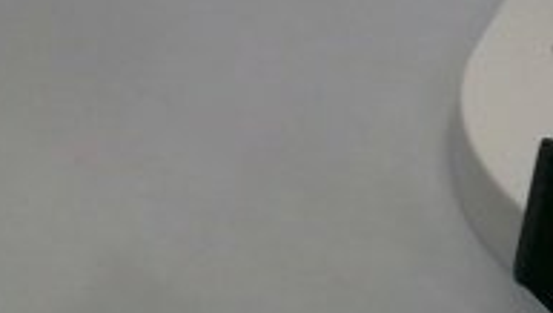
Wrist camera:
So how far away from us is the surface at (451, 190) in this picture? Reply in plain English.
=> I'd estimate 19.3 cm.
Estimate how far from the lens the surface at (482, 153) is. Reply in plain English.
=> The depth is 16.4 cm.
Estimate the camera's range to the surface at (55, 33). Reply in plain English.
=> About 26.9 cm from the camera.
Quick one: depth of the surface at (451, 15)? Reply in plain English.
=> It's roughly 23.3 cm from the lens.
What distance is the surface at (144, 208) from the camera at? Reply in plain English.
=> 20.6 cm.
